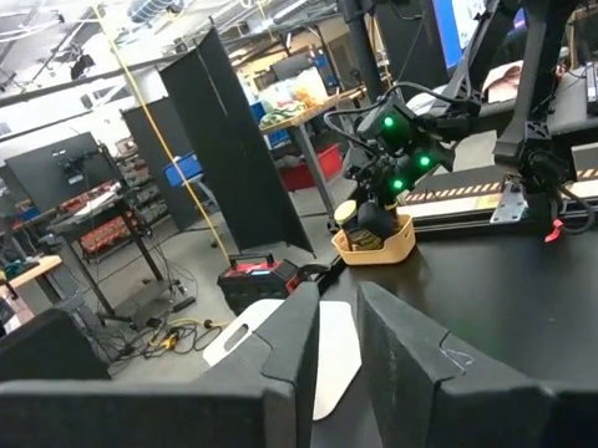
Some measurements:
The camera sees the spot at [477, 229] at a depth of 0.73 meters.
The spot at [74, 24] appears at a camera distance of 4.87 meters.
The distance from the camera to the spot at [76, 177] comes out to 3.00 meters.
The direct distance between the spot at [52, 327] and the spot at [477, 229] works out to 2.46 meters.
